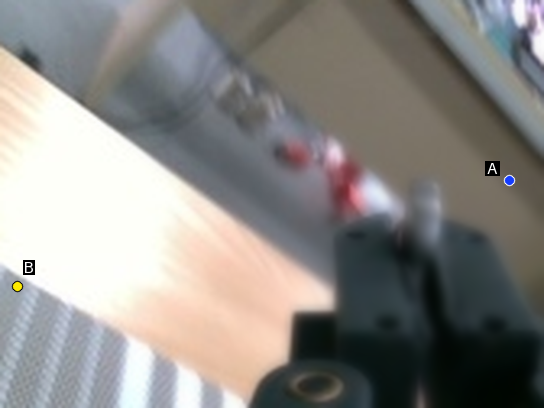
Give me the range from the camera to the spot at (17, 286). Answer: ~0.24 m
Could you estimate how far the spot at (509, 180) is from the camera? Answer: ~1.74 m
